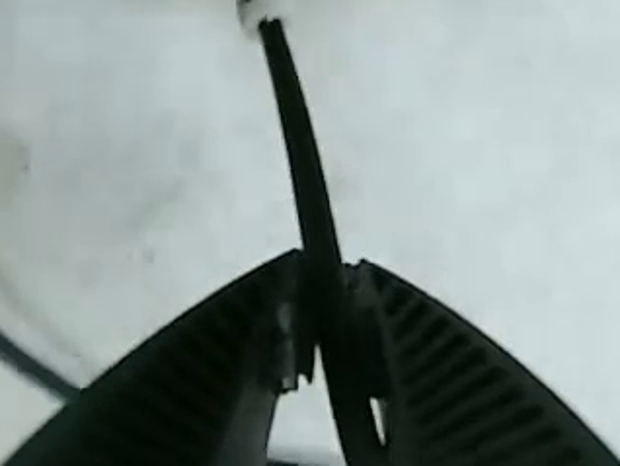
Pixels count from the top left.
distance camera to the spot at pixel (x=529, y=45) (cm):
15
distance camera to the spot at pixel (x=340, y=41) (cm):
15
distance camera to the spot at pixel (x=260, y=71) (cm):
16
distance camera to the spot at pixel (x=270, y=223) (cm):
17
distance camera to the spot at pixel (x=562, y=172) (cm):
16
